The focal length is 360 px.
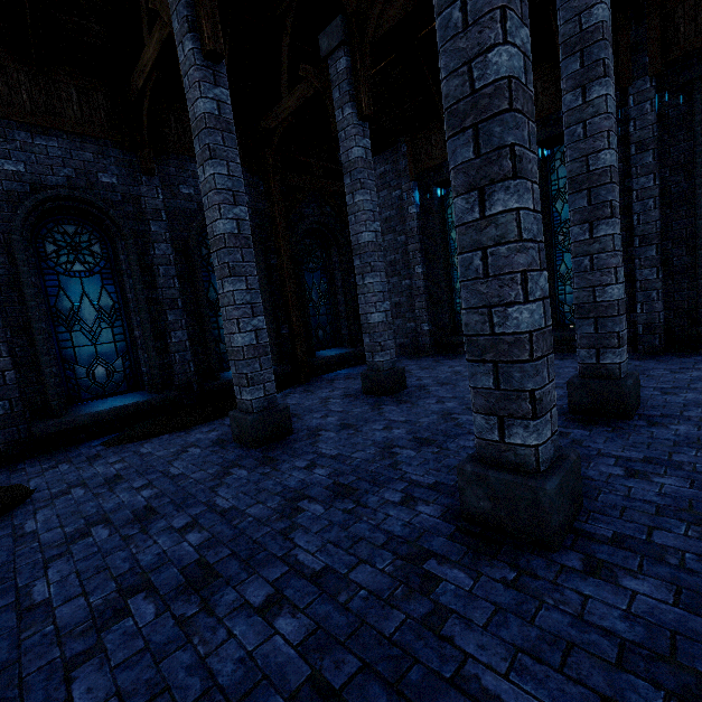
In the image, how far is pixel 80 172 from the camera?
6.97 m

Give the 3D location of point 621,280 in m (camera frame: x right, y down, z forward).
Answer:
(3.49, -0.90, 4.62)

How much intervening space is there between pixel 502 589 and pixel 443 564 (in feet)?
1.31

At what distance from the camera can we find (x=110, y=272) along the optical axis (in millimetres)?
7626

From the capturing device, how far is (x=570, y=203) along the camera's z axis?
471 cm

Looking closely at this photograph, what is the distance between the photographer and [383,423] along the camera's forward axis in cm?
572

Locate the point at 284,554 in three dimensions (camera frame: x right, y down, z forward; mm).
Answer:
(-525, 1621, 2836)

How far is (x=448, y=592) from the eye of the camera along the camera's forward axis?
2.26 metres

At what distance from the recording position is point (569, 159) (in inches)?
183

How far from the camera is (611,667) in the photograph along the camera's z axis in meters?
1.70

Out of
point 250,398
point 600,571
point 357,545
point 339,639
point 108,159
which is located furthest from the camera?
point 108,159

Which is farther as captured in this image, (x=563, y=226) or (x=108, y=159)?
(x=563, y=226)

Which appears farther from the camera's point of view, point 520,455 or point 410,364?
point 410,364

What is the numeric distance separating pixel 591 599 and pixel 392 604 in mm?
1159

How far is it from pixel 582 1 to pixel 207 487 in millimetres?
7298

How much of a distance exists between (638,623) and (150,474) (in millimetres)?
5224

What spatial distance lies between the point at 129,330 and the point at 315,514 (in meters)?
6.70

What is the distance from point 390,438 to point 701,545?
3.21 metres

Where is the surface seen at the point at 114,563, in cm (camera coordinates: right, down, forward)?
(-199, 180, 301)

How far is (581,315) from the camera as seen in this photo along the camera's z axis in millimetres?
4805

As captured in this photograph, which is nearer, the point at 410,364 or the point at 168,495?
the point at 168,495

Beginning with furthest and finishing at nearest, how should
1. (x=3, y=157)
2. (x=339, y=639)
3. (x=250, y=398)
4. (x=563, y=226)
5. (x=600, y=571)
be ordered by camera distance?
(x=563, y=226), (x=3, y=157), (x=250, y=398), (x=600, y=571), (x=339, y=639)

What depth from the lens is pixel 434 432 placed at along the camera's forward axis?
16.5 ft
